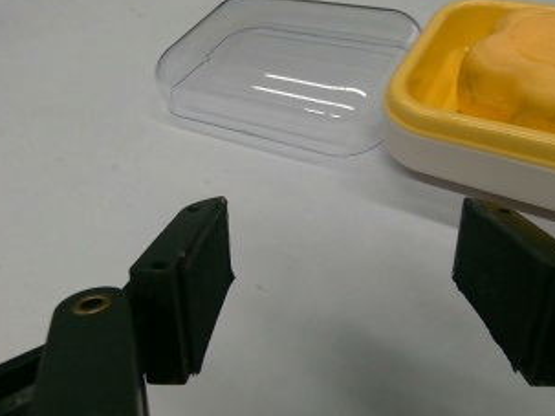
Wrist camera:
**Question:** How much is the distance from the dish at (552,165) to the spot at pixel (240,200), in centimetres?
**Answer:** 11.8 centimetres

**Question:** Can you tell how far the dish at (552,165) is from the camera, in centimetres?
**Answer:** 12.0 centimetres

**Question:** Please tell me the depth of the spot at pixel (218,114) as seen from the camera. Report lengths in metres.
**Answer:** 0.217 metres

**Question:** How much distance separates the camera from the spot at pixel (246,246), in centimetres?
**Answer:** 16.0 centimetres

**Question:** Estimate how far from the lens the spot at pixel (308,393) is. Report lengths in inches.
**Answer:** 4.8 inches

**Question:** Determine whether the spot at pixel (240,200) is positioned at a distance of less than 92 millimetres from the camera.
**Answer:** nope

